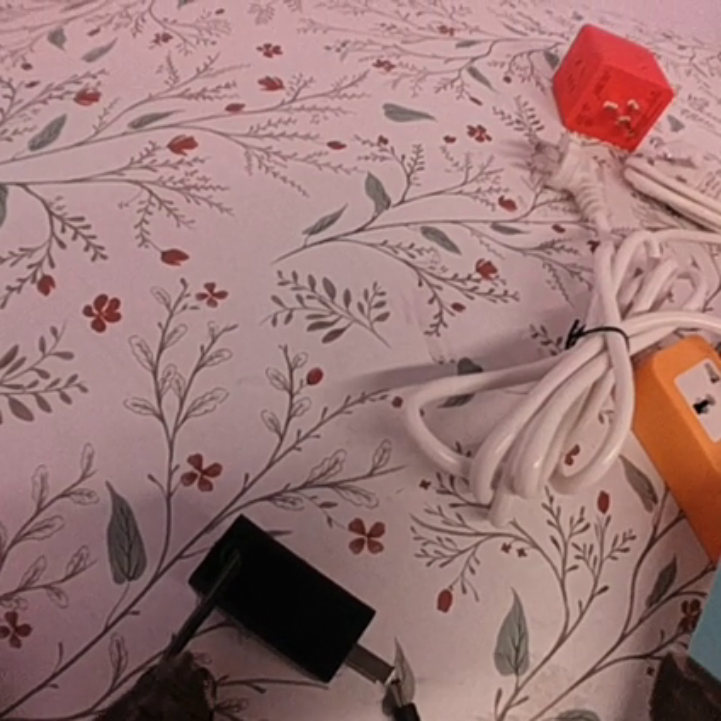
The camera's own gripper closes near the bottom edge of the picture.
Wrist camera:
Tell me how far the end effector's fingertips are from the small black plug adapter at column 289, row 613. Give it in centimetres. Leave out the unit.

8.4

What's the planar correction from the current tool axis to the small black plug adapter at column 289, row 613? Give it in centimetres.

left 4.2, down 4.2

